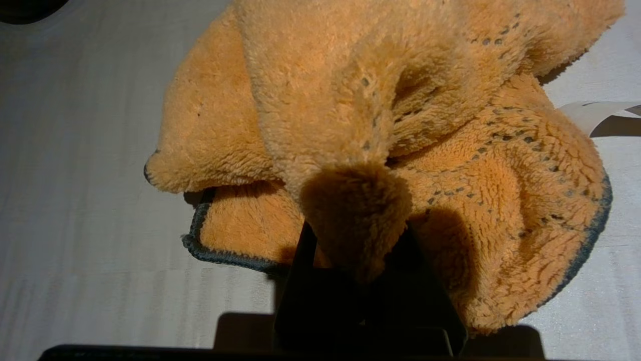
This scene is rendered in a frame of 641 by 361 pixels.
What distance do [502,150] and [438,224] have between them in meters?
0.033

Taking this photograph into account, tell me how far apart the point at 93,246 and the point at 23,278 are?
0.163 ft

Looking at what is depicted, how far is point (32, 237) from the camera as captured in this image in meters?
0.206

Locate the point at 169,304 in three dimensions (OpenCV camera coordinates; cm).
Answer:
(-8.4, 6.7, 17.9)

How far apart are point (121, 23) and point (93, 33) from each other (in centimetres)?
2.3

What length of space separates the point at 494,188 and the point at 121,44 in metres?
0.252

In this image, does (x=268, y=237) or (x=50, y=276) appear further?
(x=50, y=276)

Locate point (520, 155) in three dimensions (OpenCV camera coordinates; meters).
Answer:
(0.068, -0.010, 0.111)

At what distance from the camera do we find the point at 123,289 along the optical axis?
18.7 centimetres

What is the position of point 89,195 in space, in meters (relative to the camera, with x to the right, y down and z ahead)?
(-0.147, 0.007, 0.205)

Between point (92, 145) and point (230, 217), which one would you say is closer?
point (230, 217)

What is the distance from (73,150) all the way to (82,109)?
30mm

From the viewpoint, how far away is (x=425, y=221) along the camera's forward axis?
109 mm

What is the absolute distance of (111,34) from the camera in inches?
9.13

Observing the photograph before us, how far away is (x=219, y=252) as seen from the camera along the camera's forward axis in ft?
0.480

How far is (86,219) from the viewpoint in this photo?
20.2cm

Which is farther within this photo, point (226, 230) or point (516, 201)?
point (226, 230)

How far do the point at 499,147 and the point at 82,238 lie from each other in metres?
0.231

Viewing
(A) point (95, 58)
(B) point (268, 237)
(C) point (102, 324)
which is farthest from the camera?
(A) point (95, 58)

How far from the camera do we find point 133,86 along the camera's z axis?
217 mm

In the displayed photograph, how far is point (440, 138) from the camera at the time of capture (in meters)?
0.114

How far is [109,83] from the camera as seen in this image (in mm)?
222

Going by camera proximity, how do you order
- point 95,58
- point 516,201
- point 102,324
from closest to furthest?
point 516,201 → point 102,324 → point 95,58
